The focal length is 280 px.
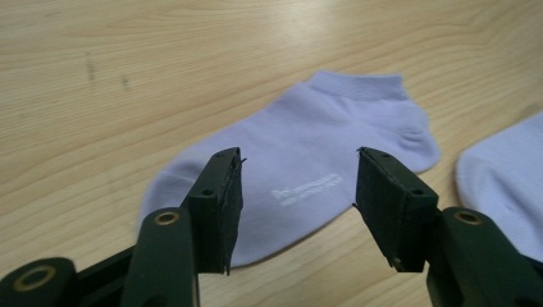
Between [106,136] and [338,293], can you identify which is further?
[106,136]

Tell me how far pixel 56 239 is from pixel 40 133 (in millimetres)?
71

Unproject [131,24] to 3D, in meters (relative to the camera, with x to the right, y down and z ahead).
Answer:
(-0.112, -0.103, 0.220)

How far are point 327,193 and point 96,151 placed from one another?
0.456 feet

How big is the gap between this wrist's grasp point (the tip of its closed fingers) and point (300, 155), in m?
0.056

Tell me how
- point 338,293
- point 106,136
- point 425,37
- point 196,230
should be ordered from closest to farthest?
1. point 196,230
2. point 338,293
3. point 106,136
4. point 425,37

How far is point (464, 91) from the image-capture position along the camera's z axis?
20.7 centimetres

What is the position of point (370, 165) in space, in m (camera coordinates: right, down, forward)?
(0.032, 0.004, 0.091)

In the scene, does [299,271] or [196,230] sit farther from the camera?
[299,271]

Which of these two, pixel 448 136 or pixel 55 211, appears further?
pixel 448 136

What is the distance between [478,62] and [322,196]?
0.183 metres

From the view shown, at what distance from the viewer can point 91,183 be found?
0.157 m

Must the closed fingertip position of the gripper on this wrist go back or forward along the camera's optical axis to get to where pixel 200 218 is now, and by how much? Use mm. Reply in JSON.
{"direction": "back", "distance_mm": 42}

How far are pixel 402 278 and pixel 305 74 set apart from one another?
0.144 m

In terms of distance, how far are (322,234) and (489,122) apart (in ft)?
0.489

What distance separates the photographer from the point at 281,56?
213 millimetres

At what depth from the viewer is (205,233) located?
0.072m

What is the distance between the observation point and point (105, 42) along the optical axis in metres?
0.209

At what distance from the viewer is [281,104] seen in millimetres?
179

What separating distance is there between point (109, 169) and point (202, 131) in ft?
0.191

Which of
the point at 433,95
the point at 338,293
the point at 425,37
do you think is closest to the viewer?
the point at 338,293

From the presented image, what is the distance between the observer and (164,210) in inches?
2.77

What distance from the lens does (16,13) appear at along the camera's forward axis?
0.717 ft

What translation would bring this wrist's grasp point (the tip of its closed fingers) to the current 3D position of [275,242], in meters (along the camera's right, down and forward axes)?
(-0.007, 0.038, 0.028)

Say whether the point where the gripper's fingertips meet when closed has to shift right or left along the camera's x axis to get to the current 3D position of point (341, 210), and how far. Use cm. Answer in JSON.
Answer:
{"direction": "right", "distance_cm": 2.9}

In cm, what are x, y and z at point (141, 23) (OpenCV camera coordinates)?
(-10.5, -10.5, 22.2)

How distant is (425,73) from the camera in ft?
0.701
